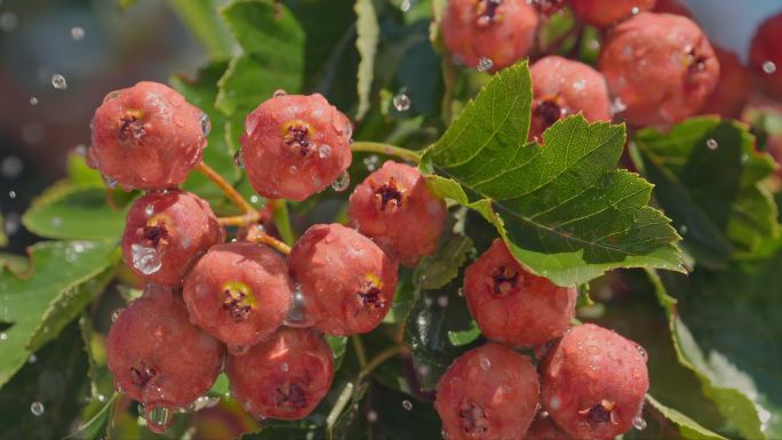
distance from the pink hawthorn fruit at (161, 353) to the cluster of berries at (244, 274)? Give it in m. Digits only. 0.013
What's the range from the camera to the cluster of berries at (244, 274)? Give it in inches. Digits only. 7.3
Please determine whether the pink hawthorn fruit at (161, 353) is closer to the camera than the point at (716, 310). Yes.
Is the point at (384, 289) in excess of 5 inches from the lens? Yes.
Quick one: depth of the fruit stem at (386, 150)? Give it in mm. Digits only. 210
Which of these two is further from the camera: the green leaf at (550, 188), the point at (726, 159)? point at (726, 159)
